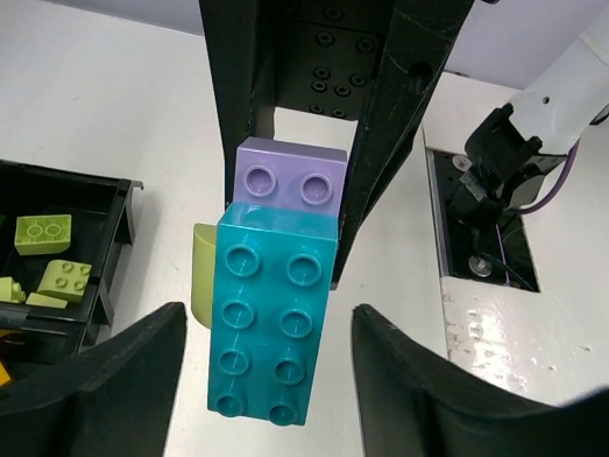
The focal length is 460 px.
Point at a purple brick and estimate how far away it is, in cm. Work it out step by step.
Pixel: (282, 175)
Edges: (235, 168), (342, 183)
Size in pixels = √((342 − 235)² + (183 − 168)²) = 108 px
Real size ≈ 3.1 cm
Depth = focal length × real size / size in pixels = 460 × 3.1 / 108 = 13.2 cm
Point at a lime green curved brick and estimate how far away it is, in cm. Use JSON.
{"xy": [39, 233], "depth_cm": 43.1}
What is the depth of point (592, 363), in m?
0.497
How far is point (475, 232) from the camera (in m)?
0.553
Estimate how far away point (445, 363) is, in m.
0.095
